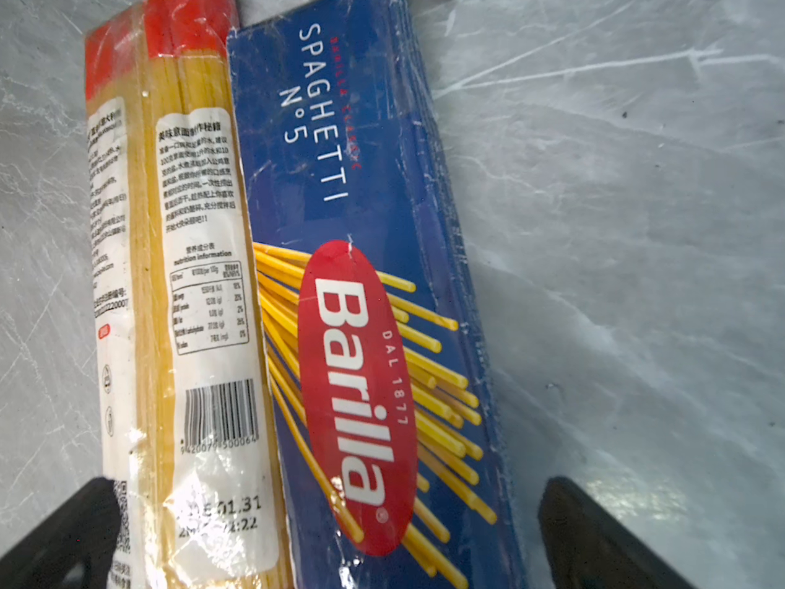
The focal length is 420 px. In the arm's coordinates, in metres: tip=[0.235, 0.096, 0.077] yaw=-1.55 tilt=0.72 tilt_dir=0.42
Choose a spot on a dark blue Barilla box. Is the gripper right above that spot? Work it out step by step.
Dark blue Barilla box: pixel (358, 319)
Going straight down, the gripper lands at: (357, 468)
Offset right in the image ≈ 0.001 m
Offset up in the image ≈ 0.039 m
Image right, in the arm's axes = (cos(yaw), sin(yaw)) = (cos(-1.55), sin(-1.55)) = (0.021, -1.000)
Image up, in the arm's axes = (-sin(yaw), cos(yaw)) = (1.000, 0.021)
Move = offset right · image right + offset up · image up = 0.001 · (0.021, -1.000) + 0.039 · (1.000, 0.021) = (0.039, 0.000) m
New position = tip + move = (0.235, 0.096) + (0.039, 0.000) = (0.274, 0.096) m
Length of the move = √(0.039² + 0.000²) = 0.039 m
Lined up (within 0.02 m)? 0.039 ≥ 0.02, so no
